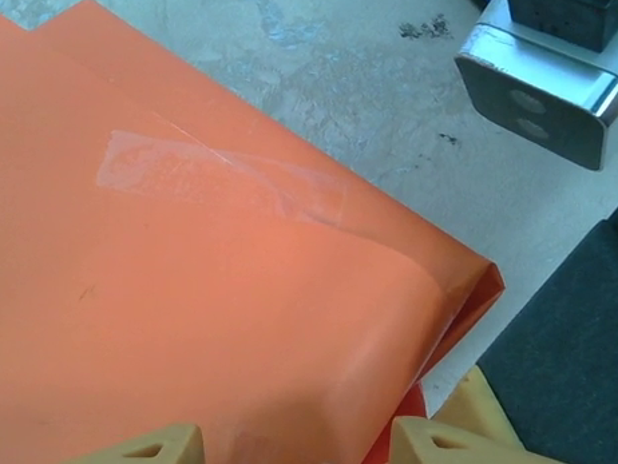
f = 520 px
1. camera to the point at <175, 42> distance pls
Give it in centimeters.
26.2cm
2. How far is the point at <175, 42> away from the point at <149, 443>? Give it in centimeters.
22.6cm
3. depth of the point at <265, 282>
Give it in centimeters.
12.5cm
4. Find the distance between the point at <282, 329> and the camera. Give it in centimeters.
11.9cm
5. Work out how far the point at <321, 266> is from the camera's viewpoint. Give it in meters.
0.128m
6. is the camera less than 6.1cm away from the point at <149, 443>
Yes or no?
No
